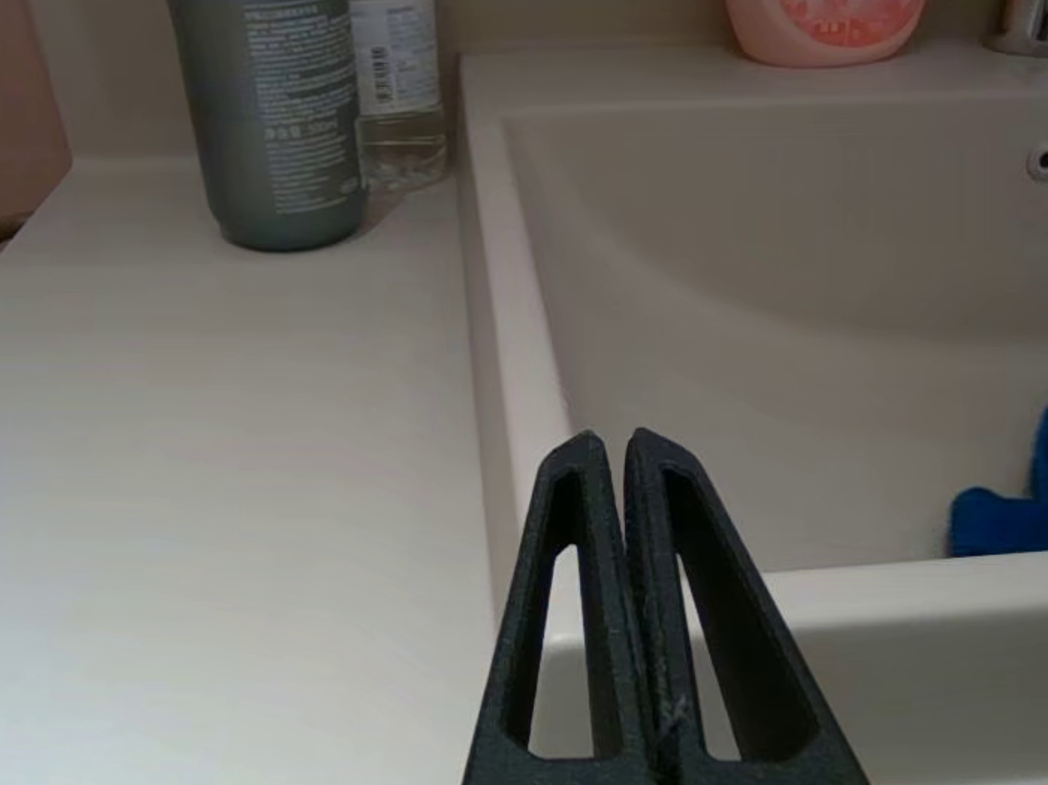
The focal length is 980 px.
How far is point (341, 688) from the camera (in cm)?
25.8
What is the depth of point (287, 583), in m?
0.289
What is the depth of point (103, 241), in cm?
46.9
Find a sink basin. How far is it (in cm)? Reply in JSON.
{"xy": [790, 283], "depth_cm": 49.4}
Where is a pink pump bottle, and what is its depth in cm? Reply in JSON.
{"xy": [823, 11], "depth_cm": 48.4}
